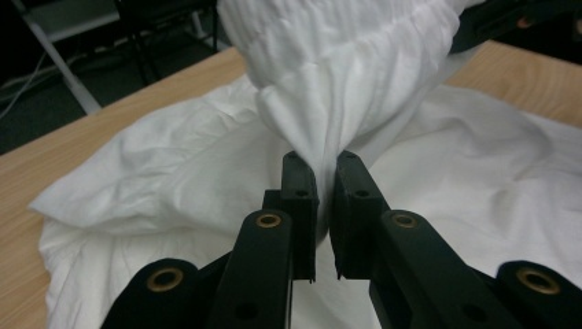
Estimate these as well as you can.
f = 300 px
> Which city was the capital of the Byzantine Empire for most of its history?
Constantinople, which is now Istanbul, was its capital for most of its history.
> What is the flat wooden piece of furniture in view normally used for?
A table like that is normally used for putting things on while working, eating or sorting items.
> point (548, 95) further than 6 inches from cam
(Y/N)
Y
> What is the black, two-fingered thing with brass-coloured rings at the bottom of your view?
It is a gripper, most likely my own.
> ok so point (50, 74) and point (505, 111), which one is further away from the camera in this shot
Point (50, 74)
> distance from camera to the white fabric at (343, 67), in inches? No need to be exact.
4 inches
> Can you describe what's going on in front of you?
A black gripper is pinching a bunched-up piece of white fabric and holding part of it up. The rest of the fabric is spread in loose folds over a light wooden surface. Behind it, the background is dark, with what look like furniture legs and a cable on the floor.
